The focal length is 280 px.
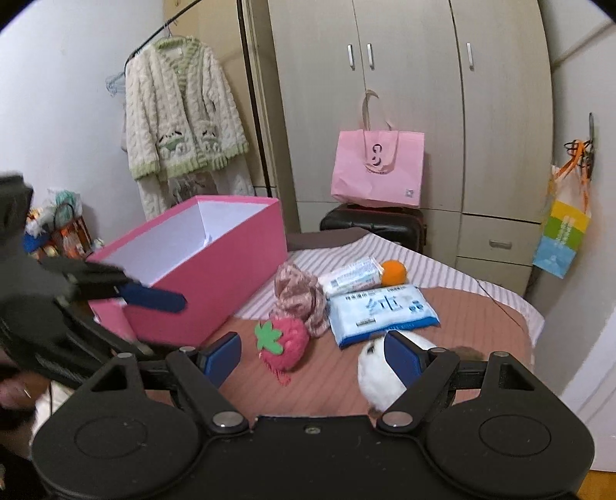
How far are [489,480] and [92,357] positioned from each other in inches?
5.87

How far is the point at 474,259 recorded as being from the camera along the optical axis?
1.02 meters

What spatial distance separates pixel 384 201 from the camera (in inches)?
35.47

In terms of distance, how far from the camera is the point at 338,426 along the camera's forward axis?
5.5cm

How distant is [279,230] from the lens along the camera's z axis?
442 millimetres

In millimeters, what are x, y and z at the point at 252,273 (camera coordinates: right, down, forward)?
(-83, 3, 397)

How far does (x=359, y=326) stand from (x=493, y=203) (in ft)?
2.93

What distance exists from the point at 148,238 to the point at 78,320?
36.4 centimetres

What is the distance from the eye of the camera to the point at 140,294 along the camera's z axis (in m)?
0.20

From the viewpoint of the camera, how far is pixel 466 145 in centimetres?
81.8

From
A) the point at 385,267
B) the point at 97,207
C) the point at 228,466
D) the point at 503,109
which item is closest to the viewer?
the point at 228,466

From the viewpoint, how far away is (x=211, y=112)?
108.9cm

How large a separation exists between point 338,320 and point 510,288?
1059 millimetres

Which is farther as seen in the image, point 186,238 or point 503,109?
point 503,109

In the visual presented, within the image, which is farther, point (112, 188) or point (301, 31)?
point (112, 188)

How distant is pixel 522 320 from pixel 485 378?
1.061ft

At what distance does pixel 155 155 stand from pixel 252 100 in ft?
1.43

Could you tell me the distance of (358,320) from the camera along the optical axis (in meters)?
0.31

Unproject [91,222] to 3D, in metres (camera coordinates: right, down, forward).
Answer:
(-1.233, -0.272, 1.243)

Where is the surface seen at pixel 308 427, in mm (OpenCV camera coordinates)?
(-1, 33, 55)

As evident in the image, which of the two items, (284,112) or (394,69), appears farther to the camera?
(284,112)

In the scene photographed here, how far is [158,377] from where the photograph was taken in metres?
0.08

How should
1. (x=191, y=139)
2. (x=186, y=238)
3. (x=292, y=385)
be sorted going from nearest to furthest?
(x=292, y=385) → (x=186, y=238) → (x=191, y=139)
